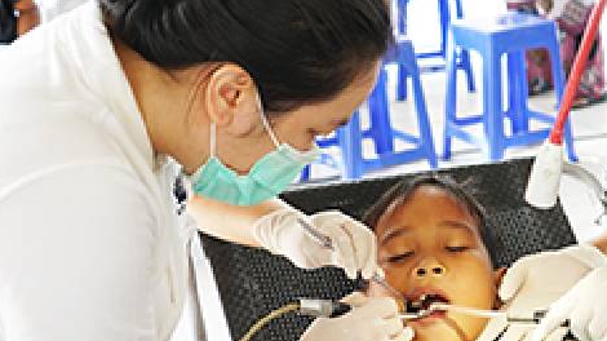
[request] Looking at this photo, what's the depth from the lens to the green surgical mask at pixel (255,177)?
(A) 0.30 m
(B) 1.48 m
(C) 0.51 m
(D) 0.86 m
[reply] (B) 1.48 m
